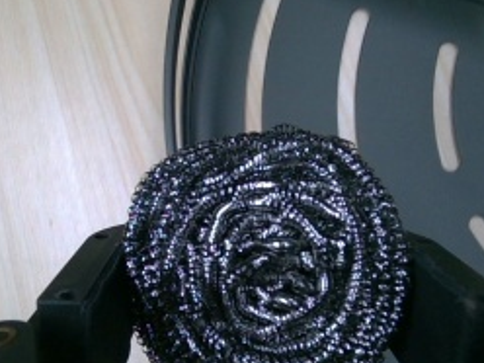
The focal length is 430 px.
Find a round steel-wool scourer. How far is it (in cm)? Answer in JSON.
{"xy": [268, 244], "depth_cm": 6.4}
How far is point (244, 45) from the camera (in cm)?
19.2
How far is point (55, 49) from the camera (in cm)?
20.4
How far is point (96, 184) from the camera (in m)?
0.194
